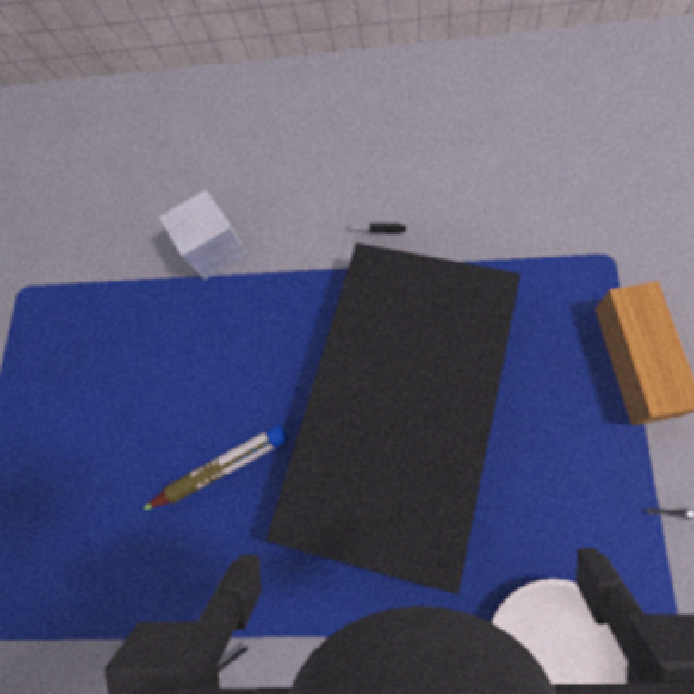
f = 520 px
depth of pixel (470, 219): 43.7 cm
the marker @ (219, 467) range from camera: 39.0 cm
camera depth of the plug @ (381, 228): 43.8 cm
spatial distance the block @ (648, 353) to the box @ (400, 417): 17.6 cm
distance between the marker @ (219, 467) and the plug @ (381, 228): 22.8 cm
